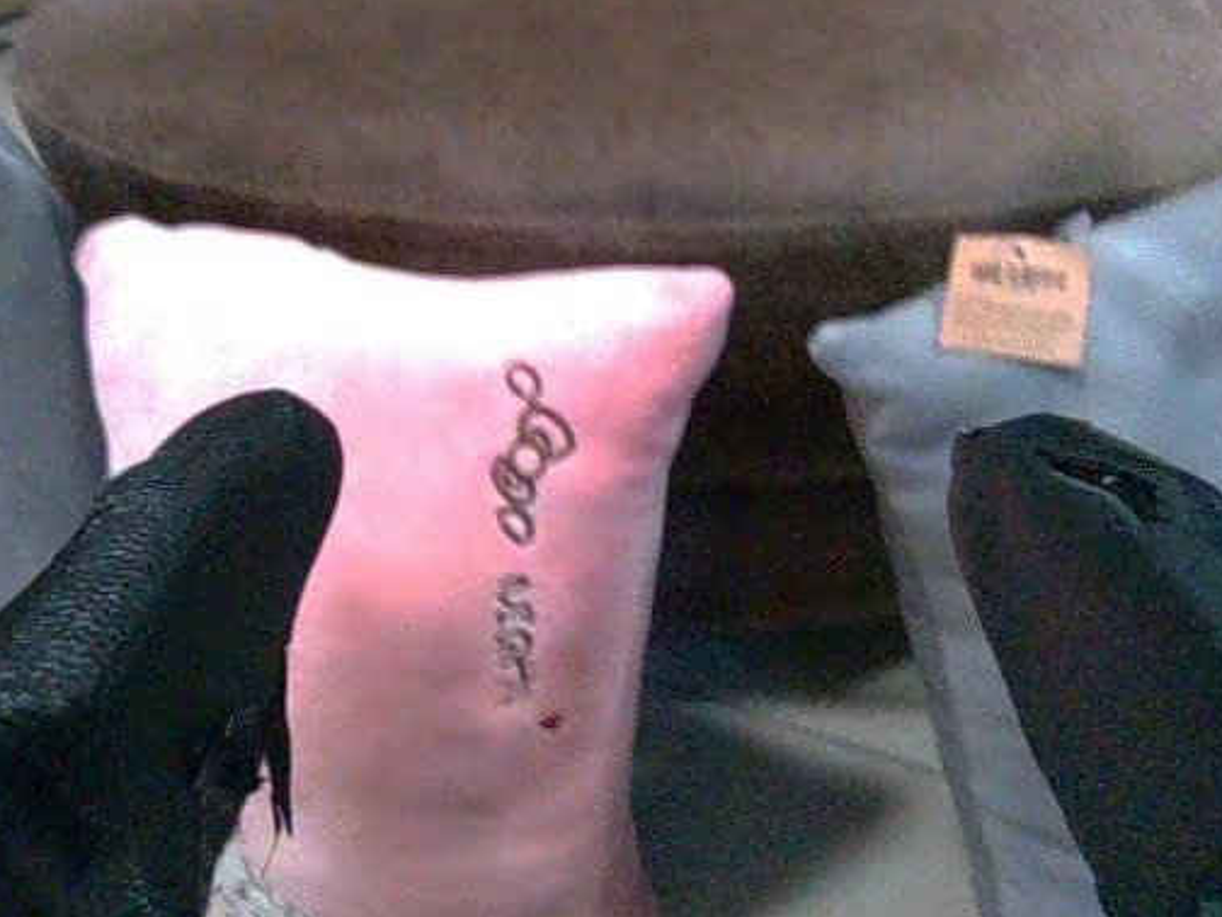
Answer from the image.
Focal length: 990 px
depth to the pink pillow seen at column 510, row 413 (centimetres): 34.4
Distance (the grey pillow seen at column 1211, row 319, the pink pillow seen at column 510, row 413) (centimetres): 22.8
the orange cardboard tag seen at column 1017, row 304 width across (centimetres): 4.2
